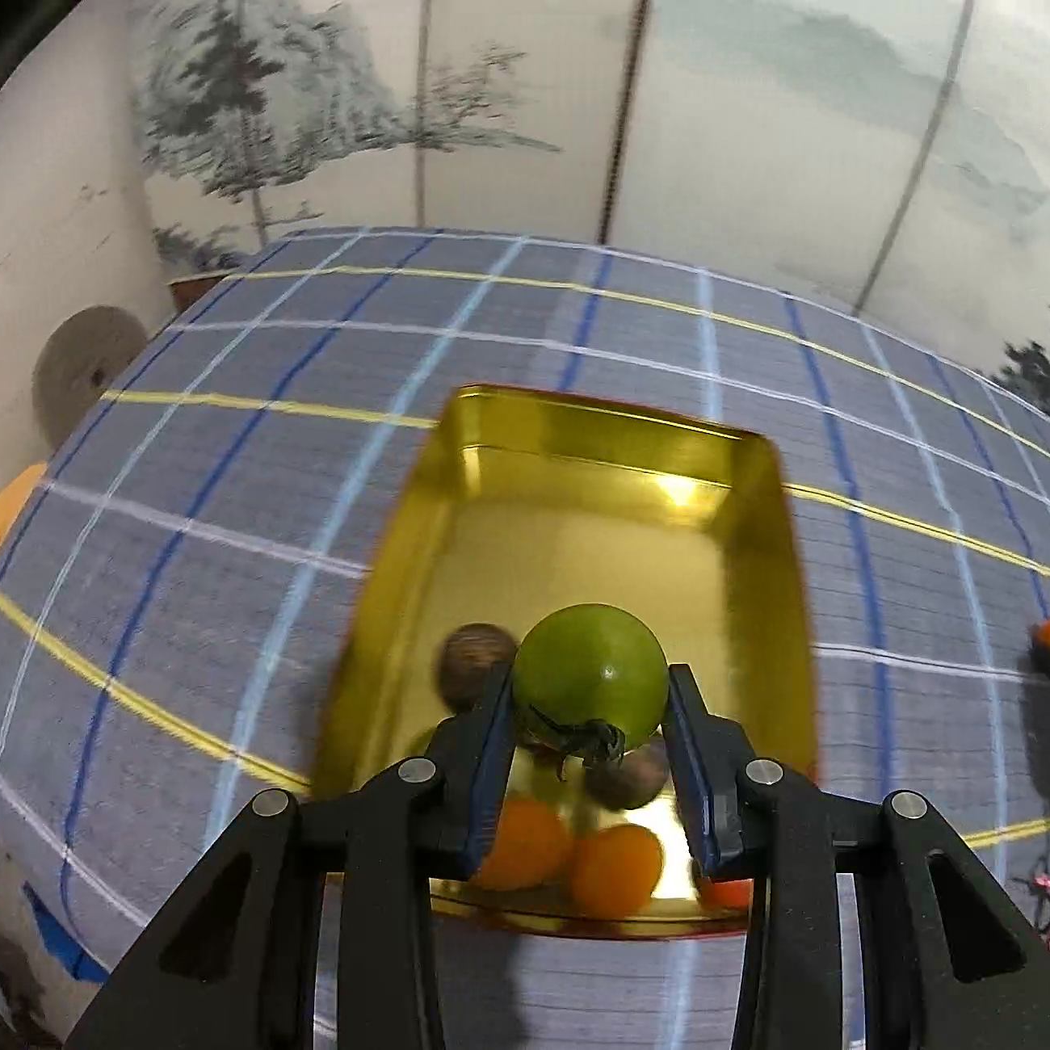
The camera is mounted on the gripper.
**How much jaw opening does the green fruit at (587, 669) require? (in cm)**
3

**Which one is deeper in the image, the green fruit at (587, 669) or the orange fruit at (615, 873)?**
orange fruit

